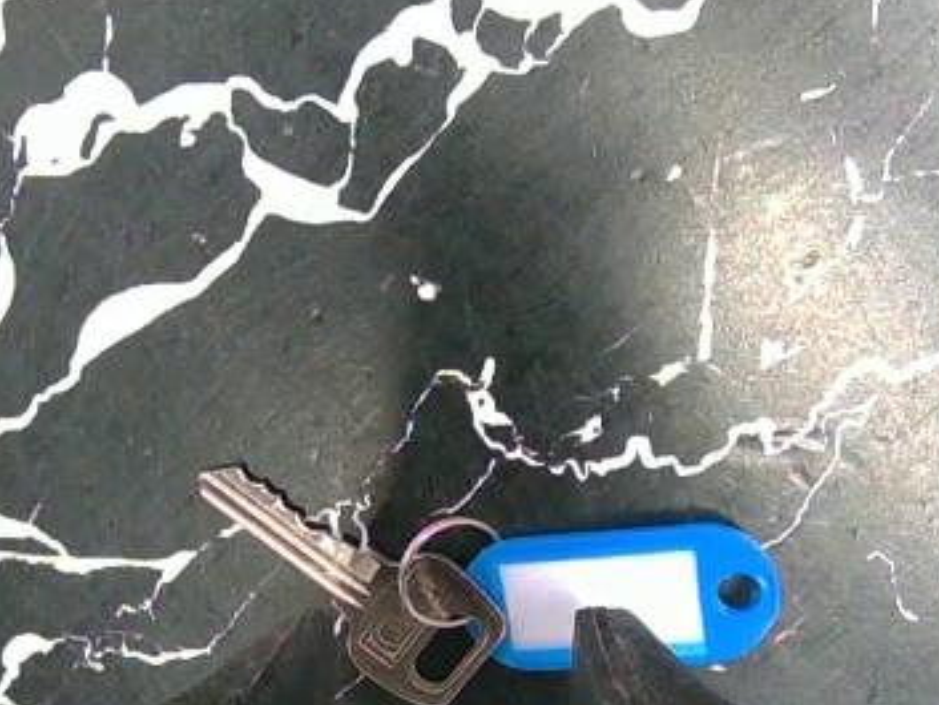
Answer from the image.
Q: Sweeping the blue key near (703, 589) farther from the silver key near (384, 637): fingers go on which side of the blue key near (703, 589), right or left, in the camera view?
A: left
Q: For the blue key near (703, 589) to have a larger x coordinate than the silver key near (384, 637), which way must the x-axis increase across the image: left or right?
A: right
